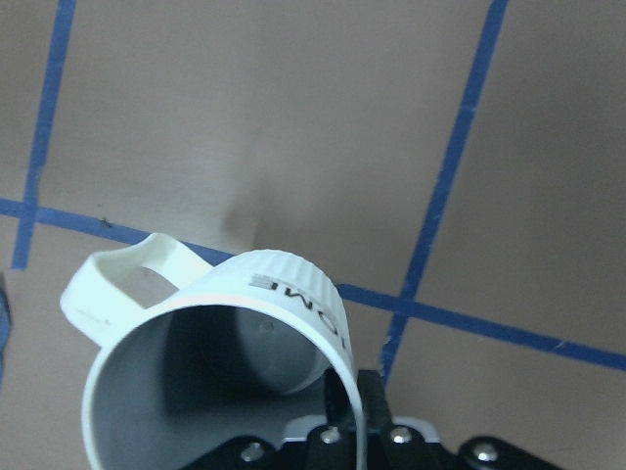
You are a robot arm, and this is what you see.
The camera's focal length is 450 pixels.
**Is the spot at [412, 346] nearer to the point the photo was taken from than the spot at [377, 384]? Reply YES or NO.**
NO

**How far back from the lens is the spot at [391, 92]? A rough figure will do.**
27 centimeters

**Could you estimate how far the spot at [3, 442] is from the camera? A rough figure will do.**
30 centimeters

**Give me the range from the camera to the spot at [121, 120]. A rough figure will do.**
27 centimeters

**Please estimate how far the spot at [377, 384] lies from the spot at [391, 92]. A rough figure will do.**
18 centimeters

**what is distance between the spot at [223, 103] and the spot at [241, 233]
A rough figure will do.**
8 centimeters

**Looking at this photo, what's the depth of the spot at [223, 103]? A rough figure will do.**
27 centimeters

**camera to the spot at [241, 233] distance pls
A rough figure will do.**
28 centimeters

